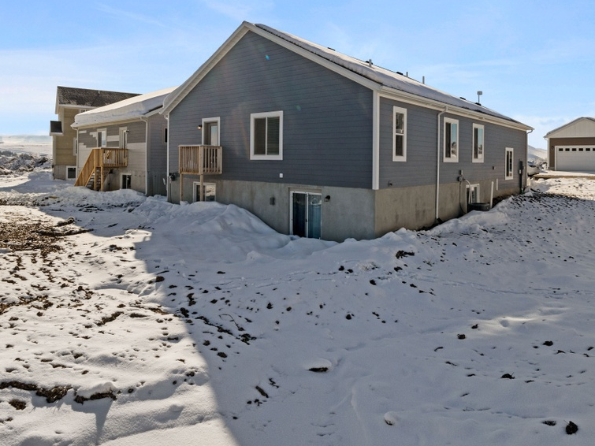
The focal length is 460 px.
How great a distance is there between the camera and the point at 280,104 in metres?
16.9

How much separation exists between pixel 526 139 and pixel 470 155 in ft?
32.1

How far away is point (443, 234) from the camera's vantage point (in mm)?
16314

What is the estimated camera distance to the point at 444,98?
19.4 m

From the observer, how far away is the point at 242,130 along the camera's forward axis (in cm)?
1874

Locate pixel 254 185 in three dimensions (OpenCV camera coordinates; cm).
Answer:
(-164, -152, 1839)

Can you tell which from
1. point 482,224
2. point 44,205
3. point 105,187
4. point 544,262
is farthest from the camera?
point 105,187

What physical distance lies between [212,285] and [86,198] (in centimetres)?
1970

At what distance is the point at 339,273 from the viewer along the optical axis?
11.0 meters

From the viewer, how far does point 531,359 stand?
6440mm

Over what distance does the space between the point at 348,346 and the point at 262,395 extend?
6.63ft

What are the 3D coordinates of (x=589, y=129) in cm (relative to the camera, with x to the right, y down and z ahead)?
(2828, -902, 4153)

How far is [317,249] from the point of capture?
1469cm

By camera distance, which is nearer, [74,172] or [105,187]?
[105,187]

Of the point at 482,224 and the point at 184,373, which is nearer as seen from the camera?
the point at 184,373

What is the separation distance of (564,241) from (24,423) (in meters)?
15.6

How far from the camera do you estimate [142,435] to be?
5.12 meters

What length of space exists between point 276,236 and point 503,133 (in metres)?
15.4

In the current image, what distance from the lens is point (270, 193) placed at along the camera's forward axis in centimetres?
1770

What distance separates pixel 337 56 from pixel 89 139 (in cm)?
2293

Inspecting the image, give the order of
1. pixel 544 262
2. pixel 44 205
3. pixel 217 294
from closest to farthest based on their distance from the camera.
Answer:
pixel 217 294 < pixel 544 262 < pixel 44 205

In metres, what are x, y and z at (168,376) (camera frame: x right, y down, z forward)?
(-1.58, 1.89, 6.15)

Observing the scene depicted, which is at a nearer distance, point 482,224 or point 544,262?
point 544,262
